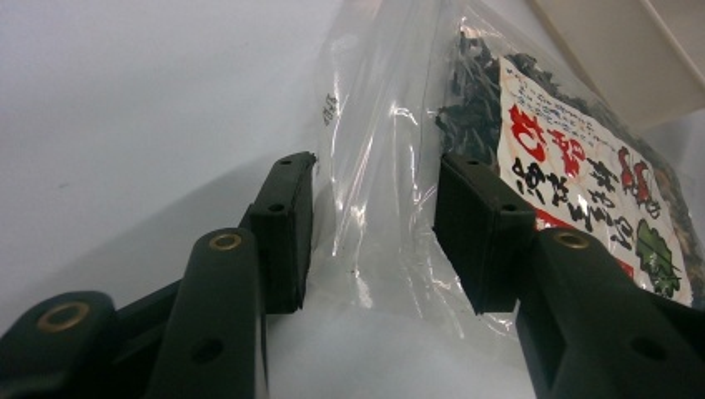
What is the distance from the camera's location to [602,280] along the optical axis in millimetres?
64

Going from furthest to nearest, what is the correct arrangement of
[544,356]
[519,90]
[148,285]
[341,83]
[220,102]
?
[519,90] > [341,83] > [220,102] > [148,285] > [544,356]

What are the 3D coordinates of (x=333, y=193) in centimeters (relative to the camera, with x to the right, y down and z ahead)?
(-0.6, -0.2, 11.9)

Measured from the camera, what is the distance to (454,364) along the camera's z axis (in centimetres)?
12.5

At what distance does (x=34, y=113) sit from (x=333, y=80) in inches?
3.59

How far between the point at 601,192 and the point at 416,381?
12.6 cm

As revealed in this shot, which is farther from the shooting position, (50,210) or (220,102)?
(220,102)

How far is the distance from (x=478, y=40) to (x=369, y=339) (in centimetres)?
15.5

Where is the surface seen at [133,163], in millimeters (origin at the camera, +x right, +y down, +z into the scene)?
(-59, -10, 98)

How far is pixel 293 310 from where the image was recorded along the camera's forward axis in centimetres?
8.4

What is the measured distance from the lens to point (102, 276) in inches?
3.38

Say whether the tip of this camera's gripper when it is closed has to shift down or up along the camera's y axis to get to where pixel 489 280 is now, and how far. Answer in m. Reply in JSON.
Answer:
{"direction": "down", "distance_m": 0.023}

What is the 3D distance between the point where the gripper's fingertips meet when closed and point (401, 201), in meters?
0.022

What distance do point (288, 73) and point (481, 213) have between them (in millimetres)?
89

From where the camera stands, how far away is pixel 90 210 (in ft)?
0.293

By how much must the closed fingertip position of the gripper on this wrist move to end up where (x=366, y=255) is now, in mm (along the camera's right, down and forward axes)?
(0, 23, 10)

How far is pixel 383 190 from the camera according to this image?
0.125m

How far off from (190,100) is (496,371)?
5.58 inches

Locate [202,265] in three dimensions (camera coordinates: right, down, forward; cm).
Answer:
(-2.8, 1.2, 6.6)

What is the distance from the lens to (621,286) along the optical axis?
6.2cm

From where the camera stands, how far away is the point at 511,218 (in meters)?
0.077

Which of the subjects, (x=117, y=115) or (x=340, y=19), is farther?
(x=340, y=19)

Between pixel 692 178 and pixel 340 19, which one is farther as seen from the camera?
pixel 692 178

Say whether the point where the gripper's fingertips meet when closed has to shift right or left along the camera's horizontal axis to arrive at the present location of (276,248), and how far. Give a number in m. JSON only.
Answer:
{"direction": "left", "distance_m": 0.021}

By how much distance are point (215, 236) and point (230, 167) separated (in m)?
0.041

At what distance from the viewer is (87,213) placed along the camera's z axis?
0.291ft

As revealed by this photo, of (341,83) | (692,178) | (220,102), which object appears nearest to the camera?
(220,102)
